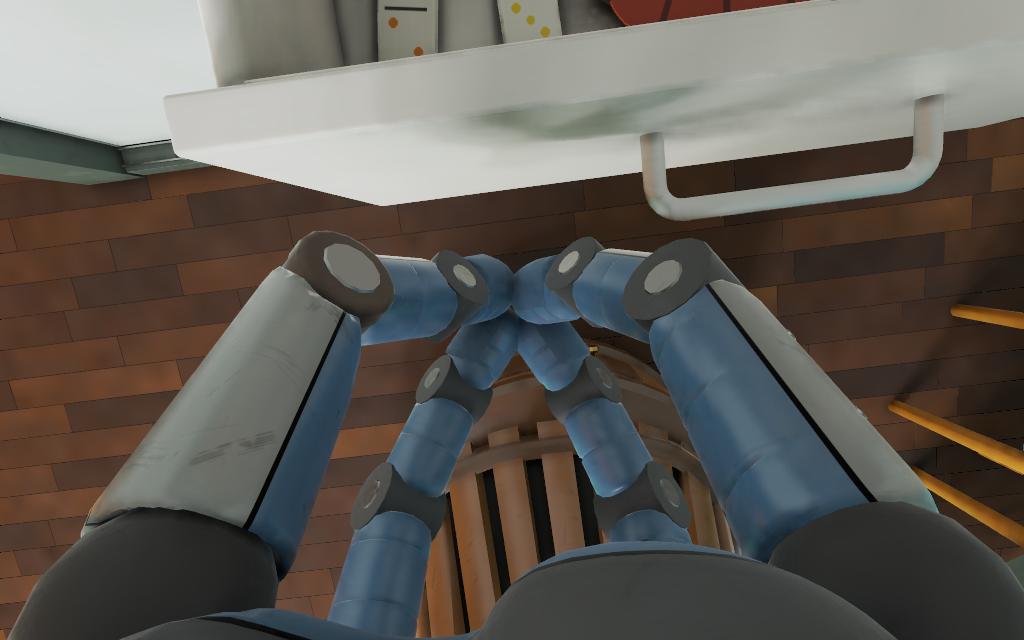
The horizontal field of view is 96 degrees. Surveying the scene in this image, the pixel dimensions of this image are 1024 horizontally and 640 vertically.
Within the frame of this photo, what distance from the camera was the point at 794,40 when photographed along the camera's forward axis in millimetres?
134

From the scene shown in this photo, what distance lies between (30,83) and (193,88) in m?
0.160

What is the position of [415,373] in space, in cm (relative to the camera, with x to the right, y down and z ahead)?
(-19.3, 10.7, 93.2)

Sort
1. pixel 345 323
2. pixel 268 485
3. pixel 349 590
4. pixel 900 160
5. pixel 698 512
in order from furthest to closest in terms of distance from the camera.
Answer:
pixel 900 160 → pixel 698 512 → pixel 349 590 → pixel 345 323 → pixel 268 485

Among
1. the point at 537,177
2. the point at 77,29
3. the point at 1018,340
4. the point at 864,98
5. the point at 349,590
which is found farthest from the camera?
the point at 1018,340

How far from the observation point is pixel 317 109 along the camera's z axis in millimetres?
138

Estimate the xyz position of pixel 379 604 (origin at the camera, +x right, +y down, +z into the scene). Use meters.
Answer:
(-0.033, 0.071, 0.116)

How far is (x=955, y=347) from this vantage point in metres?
0.913

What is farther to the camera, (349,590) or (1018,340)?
(1018,340)

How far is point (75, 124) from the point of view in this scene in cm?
68.6

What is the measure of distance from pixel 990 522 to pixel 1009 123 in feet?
2.312

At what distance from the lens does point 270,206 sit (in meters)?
0.878

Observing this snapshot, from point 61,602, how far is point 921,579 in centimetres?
8.0

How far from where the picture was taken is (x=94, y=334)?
0.923 meters

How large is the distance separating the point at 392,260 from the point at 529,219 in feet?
2.586

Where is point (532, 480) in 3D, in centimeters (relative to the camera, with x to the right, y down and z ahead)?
(2.8, 21.5, 62.5)

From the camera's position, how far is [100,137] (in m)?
0.758

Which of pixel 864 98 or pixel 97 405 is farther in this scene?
pixel 97 405

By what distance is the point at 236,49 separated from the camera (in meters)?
0.157

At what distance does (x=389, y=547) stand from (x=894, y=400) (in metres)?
1.135

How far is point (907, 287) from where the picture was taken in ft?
2.932

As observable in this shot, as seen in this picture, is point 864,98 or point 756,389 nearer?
point 756,389

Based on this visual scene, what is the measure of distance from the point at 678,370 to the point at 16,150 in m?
0.949
